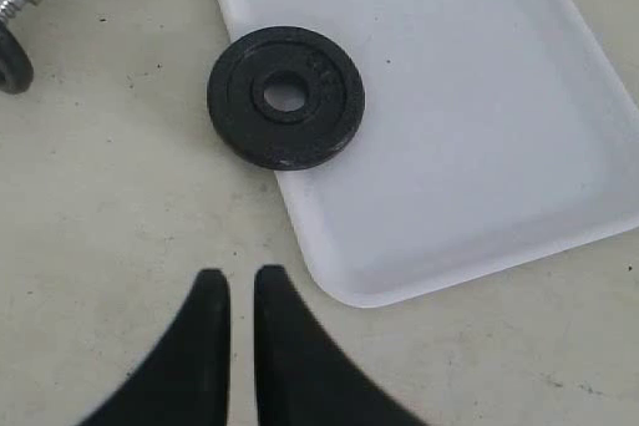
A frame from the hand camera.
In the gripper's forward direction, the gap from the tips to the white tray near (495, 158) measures 22.1 cm.
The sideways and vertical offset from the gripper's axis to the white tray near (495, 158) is 14.6 cm right and 5.7 cm down.
